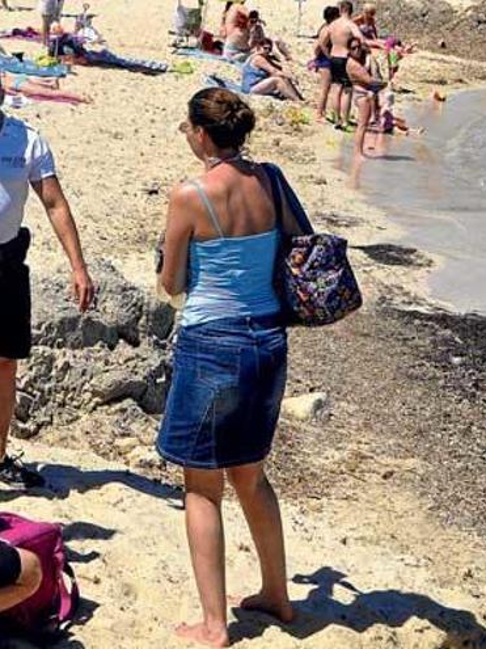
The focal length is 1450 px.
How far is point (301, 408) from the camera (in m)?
7.809
